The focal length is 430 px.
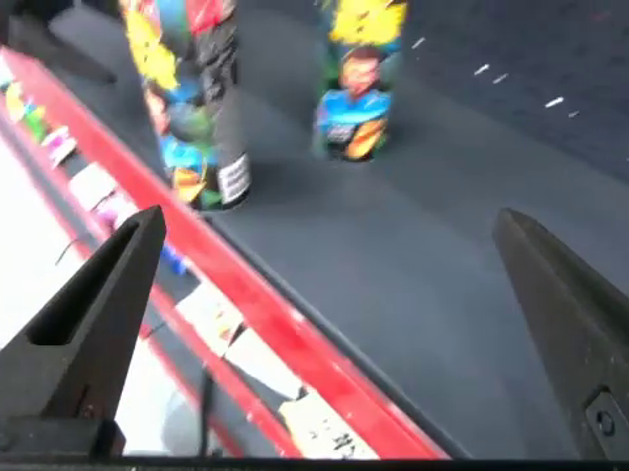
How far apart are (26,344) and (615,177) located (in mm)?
435

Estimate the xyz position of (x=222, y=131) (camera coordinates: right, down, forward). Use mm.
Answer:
(-58, -65, 266)

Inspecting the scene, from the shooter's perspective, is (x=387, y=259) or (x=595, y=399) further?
(x=387, y=259)

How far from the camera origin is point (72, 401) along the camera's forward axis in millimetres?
71

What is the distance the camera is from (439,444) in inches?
8.94

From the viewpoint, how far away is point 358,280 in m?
0.288

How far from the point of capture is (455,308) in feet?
0.913

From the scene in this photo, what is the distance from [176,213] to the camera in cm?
33.4

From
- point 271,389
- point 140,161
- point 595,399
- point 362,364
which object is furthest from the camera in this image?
point 271,389

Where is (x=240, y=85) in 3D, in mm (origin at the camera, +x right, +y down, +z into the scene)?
(-79, -158, 448)

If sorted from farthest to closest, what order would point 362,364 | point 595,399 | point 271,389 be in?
point 271,389 → point 362,364 → point 595,399

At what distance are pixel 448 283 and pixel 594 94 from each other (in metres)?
0.212

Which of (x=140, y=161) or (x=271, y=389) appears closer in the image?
(x=140, y=161)

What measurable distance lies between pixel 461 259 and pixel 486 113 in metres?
0.194

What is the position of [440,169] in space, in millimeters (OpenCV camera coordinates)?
(106, -56, 367)

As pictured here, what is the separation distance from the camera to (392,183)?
35.1cm

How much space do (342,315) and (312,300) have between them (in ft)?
0.072

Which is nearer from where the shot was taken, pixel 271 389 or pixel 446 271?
pixel 446 271

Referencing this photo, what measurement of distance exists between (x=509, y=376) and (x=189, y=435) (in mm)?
935

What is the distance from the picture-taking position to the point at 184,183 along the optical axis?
297 millimetres

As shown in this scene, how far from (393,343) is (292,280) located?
0.076 metres

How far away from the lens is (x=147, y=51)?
0.219 meters

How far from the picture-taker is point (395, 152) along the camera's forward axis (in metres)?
0.378
